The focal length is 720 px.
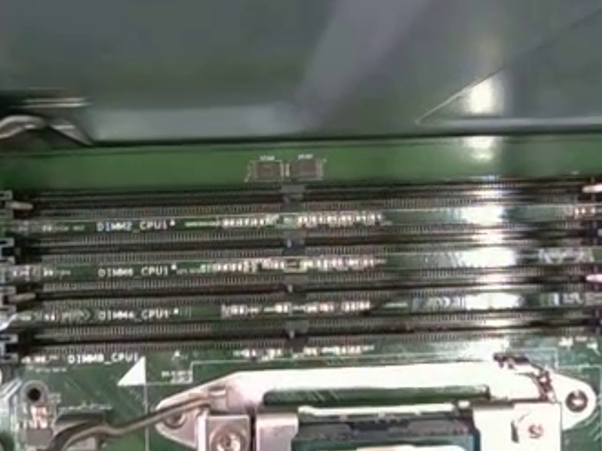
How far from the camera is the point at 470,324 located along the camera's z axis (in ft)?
0.565

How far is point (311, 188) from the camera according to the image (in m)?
0.169

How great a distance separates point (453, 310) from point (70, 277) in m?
0.089

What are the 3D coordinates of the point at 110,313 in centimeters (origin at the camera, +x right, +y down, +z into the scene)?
(-4.4, 2.0, 16.3)

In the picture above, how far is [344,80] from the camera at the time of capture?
125 millimetres

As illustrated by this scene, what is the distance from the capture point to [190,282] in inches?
6.52

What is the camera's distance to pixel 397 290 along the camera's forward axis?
0.171 meters

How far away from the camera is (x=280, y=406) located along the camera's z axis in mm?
166

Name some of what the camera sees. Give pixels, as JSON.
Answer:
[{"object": "wire lever", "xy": [93, 428]}]

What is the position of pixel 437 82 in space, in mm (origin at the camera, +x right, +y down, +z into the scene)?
(23, -25, 128)

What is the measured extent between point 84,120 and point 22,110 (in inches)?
0.65

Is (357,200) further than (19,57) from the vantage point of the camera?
Yes

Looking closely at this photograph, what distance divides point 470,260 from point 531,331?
2.2 cm

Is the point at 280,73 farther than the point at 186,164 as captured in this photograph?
No

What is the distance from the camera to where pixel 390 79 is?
12.4cm

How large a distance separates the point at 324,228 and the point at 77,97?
0.064m

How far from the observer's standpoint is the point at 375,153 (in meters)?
0.171
